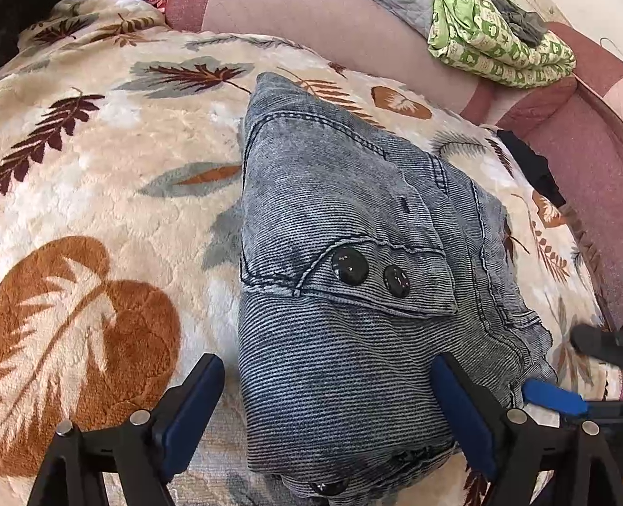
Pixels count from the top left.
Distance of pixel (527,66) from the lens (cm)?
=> 42.8 centimeters.
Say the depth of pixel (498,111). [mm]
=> 616 millimeters.
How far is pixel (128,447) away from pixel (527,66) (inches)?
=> 32.2 inches.
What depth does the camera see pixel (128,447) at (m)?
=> 0.050 meters.
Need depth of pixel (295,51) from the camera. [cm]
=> 40.7 centimeters.
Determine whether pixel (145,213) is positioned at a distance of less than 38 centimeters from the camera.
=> Yes.
